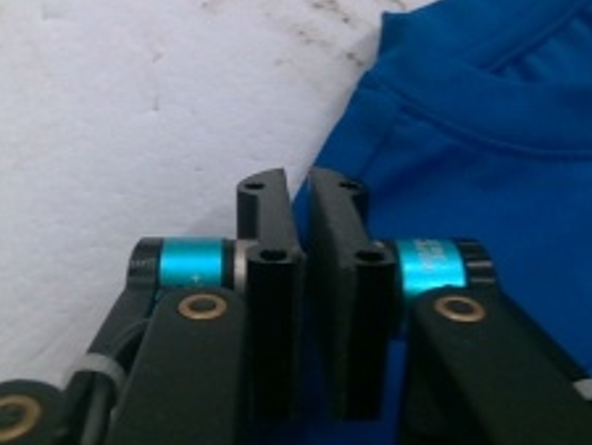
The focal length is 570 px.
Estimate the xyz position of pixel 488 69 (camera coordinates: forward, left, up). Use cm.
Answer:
(13.5, -4.4, 3.5)

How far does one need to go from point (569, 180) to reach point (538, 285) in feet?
0.084

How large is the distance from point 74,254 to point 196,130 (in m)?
0.037

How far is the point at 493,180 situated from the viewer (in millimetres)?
125

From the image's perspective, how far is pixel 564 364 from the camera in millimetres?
70

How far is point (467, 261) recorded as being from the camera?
0.282ft

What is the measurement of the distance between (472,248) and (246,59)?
0.072 metres

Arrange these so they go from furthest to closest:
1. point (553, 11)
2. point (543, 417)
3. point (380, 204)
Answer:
point (553, 11) → point (380, 204) → point (543, 417)

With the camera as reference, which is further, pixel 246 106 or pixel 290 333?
pixel 246 106

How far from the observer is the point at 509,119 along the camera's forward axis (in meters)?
0.127

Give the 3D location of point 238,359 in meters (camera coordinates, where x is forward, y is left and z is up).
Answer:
(0.065, 0.007, -0.016)

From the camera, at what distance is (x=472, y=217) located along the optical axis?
0.122 m

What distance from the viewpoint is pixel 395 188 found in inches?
4.75

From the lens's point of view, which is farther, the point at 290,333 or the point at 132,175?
the point at 132,175

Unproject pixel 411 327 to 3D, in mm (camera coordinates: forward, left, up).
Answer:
(77, -15, -14)

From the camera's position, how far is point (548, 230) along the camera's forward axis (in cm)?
12.3

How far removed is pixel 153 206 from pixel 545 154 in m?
0.084

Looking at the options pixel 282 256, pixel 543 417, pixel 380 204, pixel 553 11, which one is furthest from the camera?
pixel 553 11

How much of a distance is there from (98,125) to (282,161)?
41mm

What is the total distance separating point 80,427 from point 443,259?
5.4 centimetres

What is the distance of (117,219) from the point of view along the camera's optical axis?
0.372 ft

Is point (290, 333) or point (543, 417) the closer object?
point (543, 417)

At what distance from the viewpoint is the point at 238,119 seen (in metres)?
0.126
